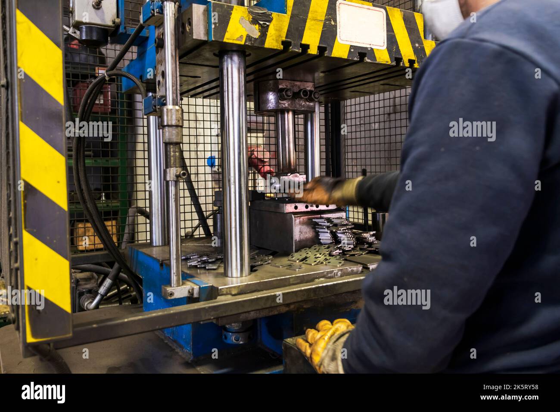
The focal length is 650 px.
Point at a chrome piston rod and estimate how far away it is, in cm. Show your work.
Pixel: (234, 163)
Opposite edges: (231, 50), (238, 276)
Size in pixels = √((238 - 231)² + (276 - 50)²) = 226 px
True size ≈ 68.6 cm
Distance = focal length · true size / size in pixels = 650 · 68.6 / 226 = 197.3 cm
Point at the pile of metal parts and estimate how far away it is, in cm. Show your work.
Pixel: (336, 243)
Opposite edges: (287, 257), (374, 234)
Size in pixels = √((374 - 287)² + (257 - 234)²) = 90 px
True size ≈ 31.9 cm
Distance = focal length · true size / size in pixels = 650 · 31.9 / 90 = 230.4 cm
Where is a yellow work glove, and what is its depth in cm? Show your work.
Pixel: (329, 191)
Opposite edges: (290, 194), (356, 188)
Size in pixels = √((356 - 290)² + (194 - 188)²) = 66 px
True size ≈ 20.2 cm
Distance = focal length · true size / size in pixels = 650 · 20.2 / 66 = 198.9 cm
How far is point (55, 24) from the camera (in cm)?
163.6
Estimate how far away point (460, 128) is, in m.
1.227
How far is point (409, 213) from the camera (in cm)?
127.8
